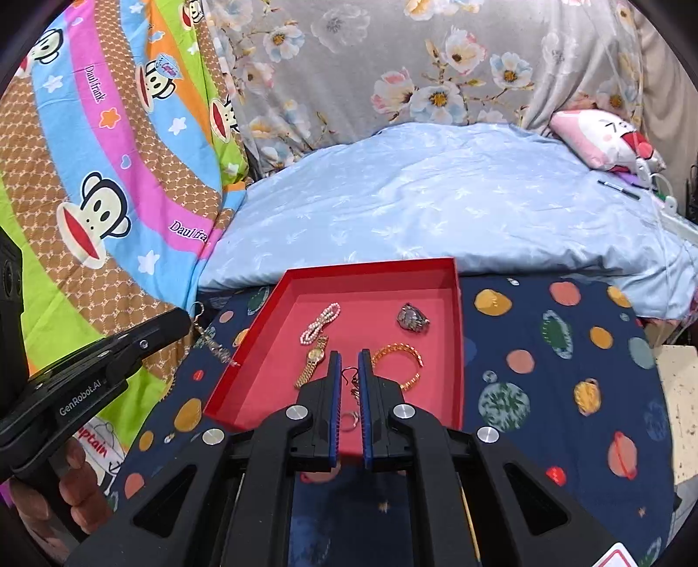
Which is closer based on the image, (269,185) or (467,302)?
(467,302)

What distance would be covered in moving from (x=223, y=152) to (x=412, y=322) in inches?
36.35

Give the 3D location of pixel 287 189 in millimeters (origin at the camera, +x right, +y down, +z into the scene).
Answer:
(-193, -317, 768)

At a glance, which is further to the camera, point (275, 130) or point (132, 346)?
point (275, 130)

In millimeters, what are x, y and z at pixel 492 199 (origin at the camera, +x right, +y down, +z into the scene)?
(272, -181, 446)

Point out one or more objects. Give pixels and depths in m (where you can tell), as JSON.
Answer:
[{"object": "pearl bracelet", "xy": [317, 326]}, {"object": "monkey-print blanket", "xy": [87, 175]}, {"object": "red tray", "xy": [456, 336]}, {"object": "dangling silver earring", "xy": [212, 345]}, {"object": "gold-brown earring", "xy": [351, 384]}, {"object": "gold watch", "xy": [312, 367], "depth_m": 0.302}]

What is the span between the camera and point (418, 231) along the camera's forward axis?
40.9cm

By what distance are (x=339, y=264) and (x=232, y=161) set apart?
0.765 meters

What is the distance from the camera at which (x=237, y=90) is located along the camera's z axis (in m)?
0.808

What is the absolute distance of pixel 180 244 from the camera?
1.769 ft

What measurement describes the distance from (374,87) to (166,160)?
771 mm

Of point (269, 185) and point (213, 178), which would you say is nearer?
point (213, 178)

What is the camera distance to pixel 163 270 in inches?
18.95

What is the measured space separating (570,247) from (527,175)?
1.104 ft

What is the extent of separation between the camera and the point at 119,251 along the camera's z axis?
1.361 ft

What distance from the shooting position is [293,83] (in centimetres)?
81.3

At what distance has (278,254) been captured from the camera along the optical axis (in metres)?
0.464

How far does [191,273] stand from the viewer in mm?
498
